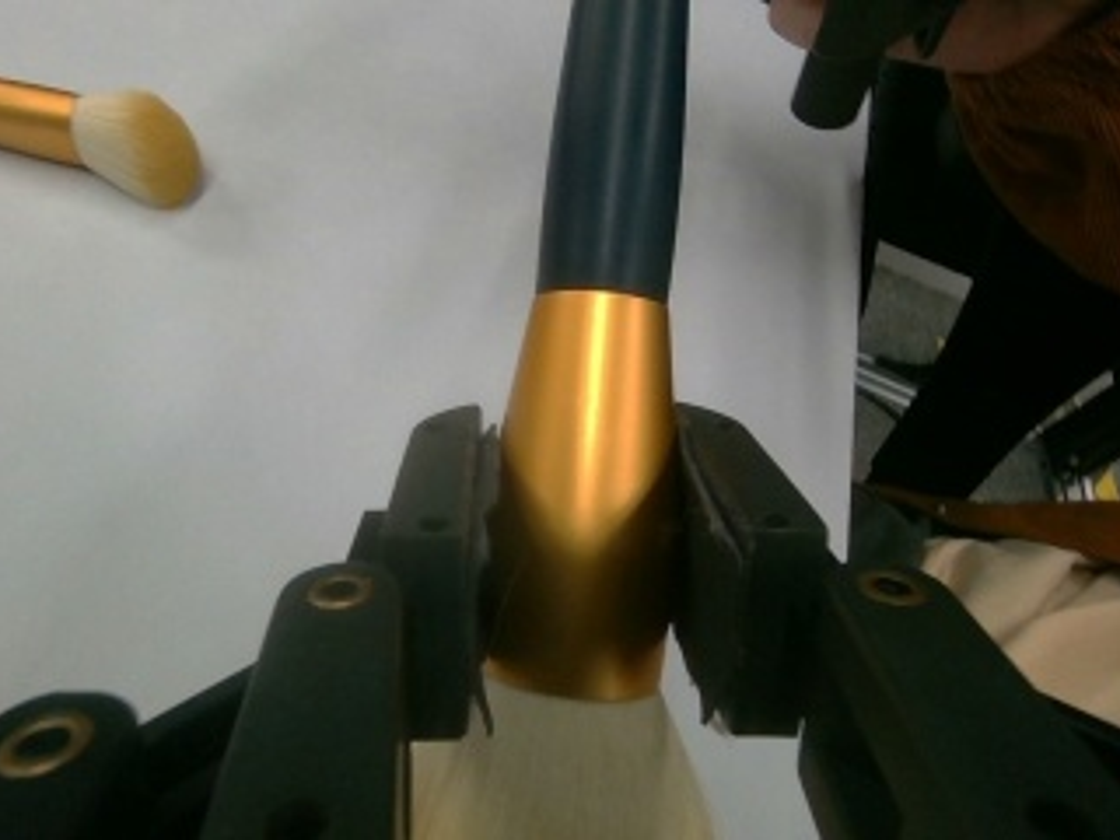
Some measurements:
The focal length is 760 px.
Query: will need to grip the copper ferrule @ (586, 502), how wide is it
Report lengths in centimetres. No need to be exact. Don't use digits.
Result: two centimetres
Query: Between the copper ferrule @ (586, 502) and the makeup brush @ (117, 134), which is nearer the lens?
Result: the copper ferrule
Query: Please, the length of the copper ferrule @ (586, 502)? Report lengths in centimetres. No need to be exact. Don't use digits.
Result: four centimetres
